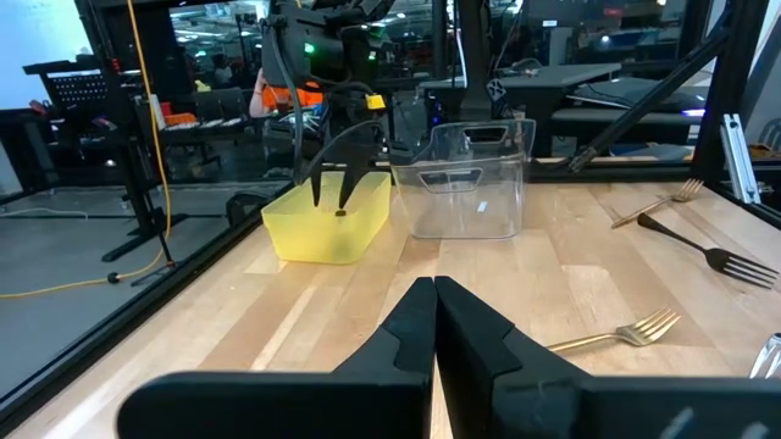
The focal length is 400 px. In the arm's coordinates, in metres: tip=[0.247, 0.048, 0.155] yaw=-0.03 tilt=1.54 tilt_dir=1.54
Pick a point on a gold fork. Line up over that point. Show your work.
Gold fork: pixel (641, 333)
Where the gripper would land: below the picture
Gap right in the picture: about 0.191 m
Gap up in the picture: about 0.181 m
Picture right, in the arm's axes = (cos(yaw), sin(yaw)) = (cos(-0.03), sin(-0.03)) = (1.000, -0.030)
Picture up, in the arm's axes = (-sin(yaw), cos(yaw)) = (0.030, 1.000)
Move = gap right * picture right + gap up * picture up = 0.191 * (1.000, -0.030) + 0.181 * (0.030, 1.000) = (0.196, 0.175) m
Target = tip + move = (0.247, 0.048) + (0.196, 0.175) = (0.443, 0.223) m
Distance to move = sqrt(0.196^2 + 0.175^2) = 0.263 m
Already lined up (within 0.02 m)? 0.263 >= 0.02, so no
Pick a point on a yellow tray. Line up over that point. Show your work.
Yellow tray: pixel (315, 237)
Where the gripper would land: below the picture
Gap right in the picture: about -0.113 m
Gap up in the picture: about 0.346 m
Picture right, in the arm's axes = (cos(yaw), sin(yaw)) = (cos(-0.03), sin(-0.03)) = (1.000, -0.030)
Picture up, in the arm's axes = (-sin(yaw), cos(yaw)) = (0.030, 1.000)
Move = gap right * picture right + gap up * picture up = -0.113 * (1.000, -0.030) + 0.346 * (0.030, 1.000) = (-0.103, 0.349) m
Target = tip + move = (0.247, 0.048) + (-0.103, 0.349) = (0.144, 0.397) m
Distance to move = sqrt((-0.103)^2 + 0.349^2) = 0.364 m
Already lined up (within 0.02 m)? 0.364 >= 0.02, so no
